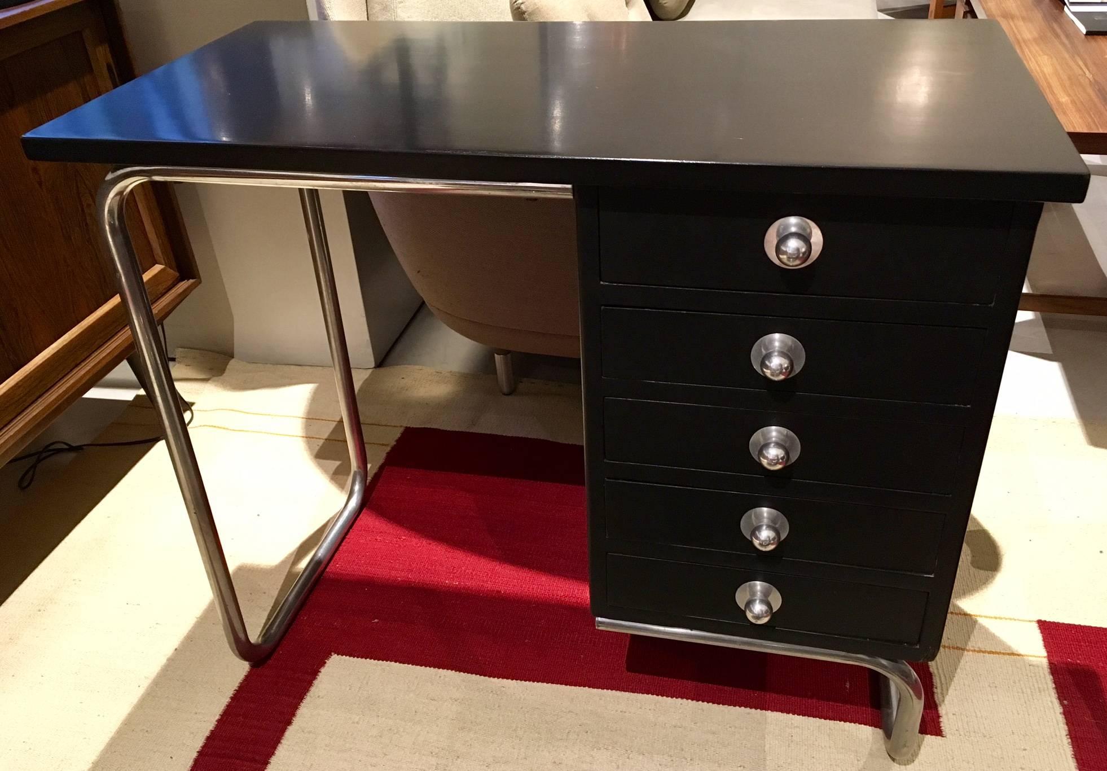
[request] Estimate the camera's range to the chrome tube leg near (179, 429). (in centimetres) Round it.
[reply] 167 centimetres.
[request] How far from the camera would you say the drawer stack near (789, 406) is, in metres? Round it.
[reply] 1.43 metres.
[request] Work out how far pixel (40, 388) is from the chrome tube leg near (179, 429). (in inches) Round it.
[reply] 17 inches.
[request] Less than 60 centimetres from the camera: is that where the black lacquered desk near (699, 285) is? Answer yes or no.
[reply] No.
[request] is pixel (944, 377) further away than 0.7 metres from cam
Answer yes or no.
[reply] Yes.
